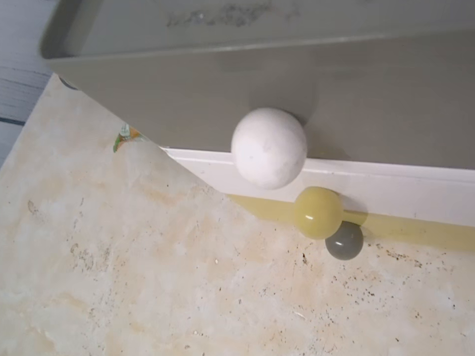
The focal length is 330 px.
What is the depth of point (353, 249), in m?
0.245
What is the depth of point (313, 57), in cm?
9.4
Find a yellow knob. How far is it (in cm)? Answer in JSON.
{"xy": [319, 209], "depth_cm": 18.6}
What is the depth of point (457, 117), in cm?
10.2
